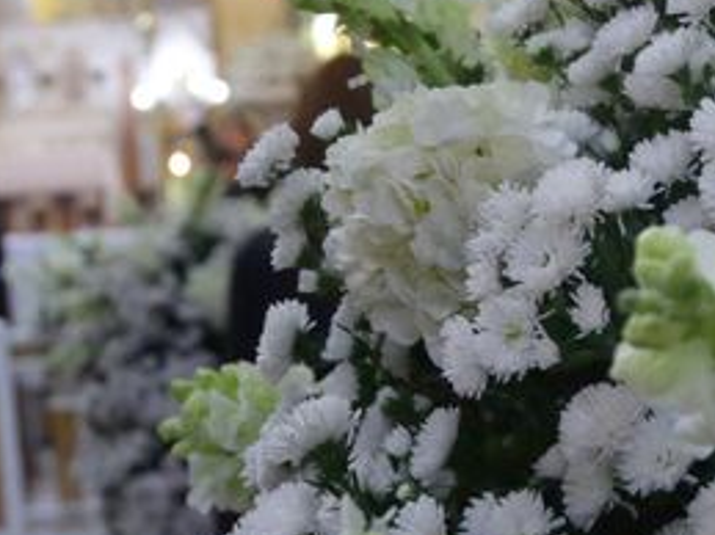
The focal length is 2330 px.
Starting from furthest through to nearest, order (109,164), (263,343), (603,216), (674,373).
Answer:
1. (109,164)
2. (263,343)
3. (603,216)
4. (674,373)

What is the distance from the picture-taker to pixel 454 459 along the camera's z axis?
3.63ft

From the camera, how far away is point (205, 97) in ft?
57.2

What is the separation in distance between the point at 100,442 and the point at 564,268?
15.3 ft

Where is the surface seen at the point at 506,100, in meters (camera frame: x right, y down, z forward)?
(0.07, -0.08, 1.12)

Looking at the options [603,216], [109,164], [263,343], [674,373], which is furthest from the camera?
[109,164]

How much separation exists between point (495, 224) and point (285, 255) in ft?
0.79

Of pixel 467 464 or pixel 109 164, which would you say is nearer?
pixel 467 464

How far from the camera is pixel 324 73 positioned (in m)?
3.62

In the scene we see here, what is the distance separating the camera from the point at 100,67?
18.2m

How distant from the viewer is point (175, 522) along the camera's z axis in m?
5.25

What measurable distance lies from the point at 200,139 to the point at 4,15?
912 cm

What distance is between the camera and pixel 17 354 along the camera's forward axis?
25.5 ft

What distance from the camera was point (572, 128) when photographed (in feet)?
3.78

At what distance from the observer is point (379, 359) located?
121cm

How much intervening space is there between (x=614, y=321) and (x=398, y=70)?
0.30 m

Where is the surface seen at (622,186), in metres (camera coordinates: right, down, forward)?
(0.12, -0.04, 1.05)

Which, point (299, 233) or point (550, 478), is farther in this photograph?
point (299, 233)

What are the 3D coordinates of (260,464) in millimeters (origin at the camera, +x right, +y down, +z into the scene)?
(-49, 100, 1181)

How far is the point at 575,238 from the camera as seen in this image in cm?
105

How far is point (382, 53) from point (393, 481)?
283 millimetres

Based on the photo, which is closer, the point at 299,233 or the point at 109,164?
the point at 299,233

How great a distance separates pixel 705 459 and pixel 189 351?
441 centimetres
